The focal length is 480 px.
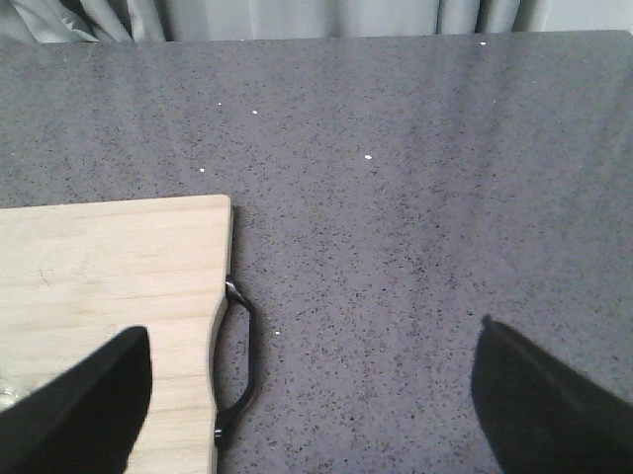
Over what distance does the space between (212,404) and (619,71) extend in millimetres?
546

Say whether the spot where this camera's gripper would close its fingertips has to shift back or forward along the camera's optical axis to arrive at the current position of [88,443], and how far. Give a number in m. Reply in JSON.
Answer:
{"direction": "back", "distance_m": 0.032}

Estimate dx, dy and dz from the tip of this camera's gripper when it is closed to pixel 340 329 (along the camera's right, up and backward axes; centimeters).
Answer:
(1.3, -3.7, -20.4)

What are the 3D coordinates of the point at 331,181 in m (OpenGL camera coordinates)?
(0.010, 0.040, -0.426)

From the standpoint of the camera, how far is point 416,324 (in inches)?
12.70

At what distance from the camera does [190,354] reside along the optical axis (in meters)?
0.290

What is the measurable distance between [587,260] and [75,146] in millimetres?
457

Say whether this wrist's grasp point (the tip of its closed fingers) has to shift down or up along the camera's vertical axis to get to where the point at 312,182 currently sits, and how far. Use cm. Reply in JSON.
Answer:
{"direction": "up", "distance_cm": 7.1}

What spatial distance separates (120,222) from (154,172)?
3.29 inches

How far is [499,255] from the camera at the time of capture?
0.362 metres

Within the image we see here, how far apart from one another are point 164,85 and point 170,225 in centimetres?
24.6

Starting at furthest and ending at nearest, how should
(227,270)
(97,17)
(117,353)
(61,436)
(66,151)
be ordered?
1. (97,17)
2. (66,151)
3. (227,270)
4. (117,353)
5. (61,436)

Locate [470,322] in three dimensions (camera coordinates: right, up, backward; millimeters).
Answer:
(100, -64, -323)

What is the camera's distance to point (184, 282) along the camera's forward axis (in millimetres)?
328

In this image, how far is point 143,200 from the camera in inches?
15.21

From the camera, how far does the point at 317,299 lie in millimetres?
338

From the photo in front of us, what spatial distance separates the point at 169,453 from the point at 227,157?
0.271m

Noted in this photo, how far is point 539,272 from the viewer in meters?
0.350

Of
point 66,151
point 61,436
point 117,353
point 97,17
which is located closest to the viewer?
point 61,436

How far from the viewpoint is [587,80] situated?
1.731 ft

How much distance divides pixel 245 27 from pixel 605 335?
1.721 ft

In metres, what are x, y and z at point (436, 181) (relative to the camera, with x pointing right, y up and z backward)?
(0.102, 0.040, -0.423)

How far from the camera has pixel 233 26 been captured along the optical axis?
62.4cm

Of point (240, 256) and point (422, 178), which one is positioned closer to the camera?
point (240, 256)

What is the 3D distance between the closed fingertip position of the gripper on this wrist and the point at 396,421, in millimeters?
185

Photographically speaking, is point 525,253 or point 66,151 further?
point 66,151

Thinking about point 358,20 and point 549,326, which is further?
point 358,20
